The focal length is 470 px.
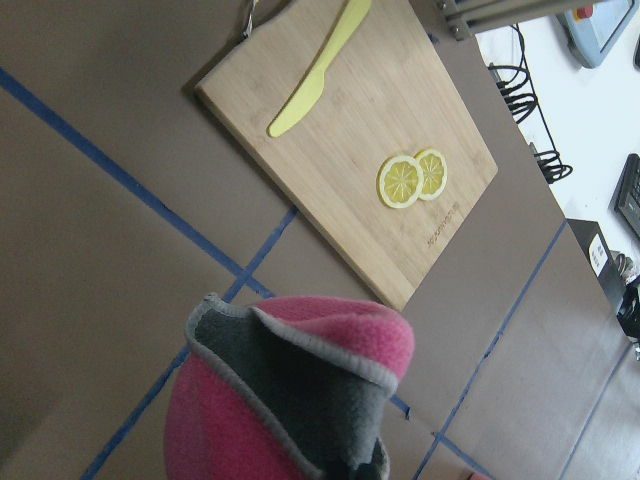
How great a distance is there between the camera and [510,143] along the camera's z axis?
637 millimetres

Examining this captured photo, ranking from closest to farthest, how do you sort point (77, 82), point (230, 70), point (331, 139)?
point (77, 82)
point (230, 70)
point (331, 139)

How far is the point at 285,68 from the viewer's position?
415 mm

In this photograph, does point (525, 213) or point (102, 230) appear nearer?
point (102, 230)

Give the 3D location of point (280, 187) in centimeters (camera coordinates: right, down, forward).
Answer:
(-3.8, -5.2, 44.0)

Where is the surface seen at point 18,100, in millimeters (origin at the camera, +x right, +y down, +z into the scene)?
(-209, -98, 320)

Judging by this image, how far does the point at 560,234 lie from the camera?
0.746m

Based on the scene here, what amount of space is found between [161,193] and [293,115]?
0.448ft

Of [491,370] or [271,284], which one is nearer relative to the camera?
[271,284]

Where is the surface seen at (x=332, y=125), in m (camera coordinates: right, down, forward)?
(0.012, -0.114, 0.452)

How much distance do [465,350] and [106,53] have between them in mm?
552

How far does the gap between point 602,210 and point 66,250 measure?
1053 millimetres

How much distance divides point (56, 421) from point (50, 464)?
3.5 cm

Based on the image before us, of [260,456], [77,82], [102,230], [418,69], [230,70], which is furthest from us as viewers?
[418,69]

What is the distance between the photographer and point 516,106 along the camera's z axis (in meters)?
0.688

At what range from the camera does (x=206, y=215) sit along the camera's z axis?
0.408 meters

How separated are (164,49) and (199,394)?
0.291 m

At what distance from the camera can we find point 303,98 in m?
0.427

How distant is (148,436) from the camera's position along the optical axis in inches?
15.98

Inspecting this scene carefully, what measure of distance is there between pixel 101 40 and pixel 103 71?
0.072 ft

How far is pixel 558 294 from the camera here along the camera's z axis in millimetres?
769

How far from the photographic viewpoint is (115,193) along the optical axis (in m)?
0.364

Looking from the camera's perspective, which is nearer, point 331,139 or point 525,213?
point 331,139
